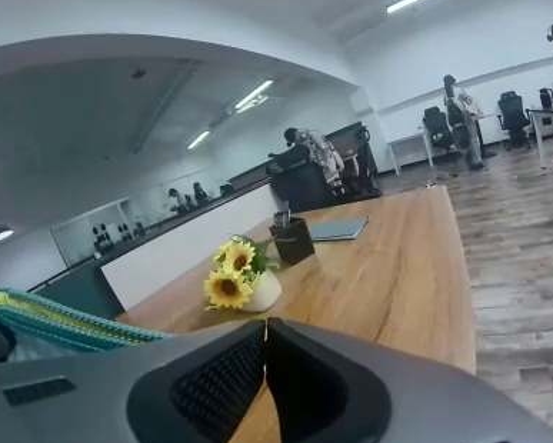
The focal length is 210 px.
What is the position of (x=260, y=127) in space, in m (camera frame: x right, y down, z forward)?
(-0.368, -2.245, 4.891)

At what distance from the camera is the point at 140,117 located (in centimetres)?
322.0

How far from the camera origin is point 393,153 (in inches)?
171.76

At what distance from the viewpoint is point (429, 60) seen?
10.184ft

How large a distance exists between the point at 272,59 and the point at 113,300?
2460mm

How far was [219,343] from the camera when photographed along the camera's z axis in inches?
3.30

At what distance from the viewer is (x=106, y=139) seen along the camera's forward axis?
122.16 inches

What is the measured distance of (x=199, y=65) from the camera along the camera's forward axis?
260.4 cm

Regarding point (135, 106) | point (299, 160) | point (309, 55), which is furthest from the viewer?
point (135, 106)

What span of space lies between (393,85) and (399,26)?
4.084 ft

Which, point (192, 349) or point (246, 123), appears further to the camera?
point (246, 123)

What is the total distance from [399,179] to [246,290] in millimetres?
4396

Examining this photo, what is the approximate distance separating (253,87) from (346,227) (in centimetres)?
430.4

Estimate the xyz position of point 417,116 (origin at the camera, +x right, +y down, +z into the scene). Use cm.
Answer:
(293.4, -213.0, 373.6)

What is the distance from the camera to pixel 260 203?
1393 millimetres

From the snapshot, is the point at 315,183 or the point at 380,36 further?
the point at 380,36

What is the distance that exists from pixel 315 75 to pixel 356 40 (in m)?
2.201

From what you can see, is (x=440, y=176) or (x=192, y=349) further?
(x=440, y=176)

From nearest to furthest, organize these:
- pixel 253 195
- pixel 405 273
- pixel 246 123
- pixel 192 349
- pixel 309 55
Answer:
pixel 192 349, pixel 405 273, pixel 253 195, pixel 309 55, pixel 246 123

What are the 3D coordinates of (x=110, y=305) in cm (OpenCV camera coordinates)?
(-64.3, 33.5, 69.0)

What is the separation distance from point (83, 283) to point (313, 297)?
82.2cm

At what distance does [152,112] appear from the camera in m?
3.259

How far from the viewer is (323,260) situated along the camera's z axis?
596 millimetres
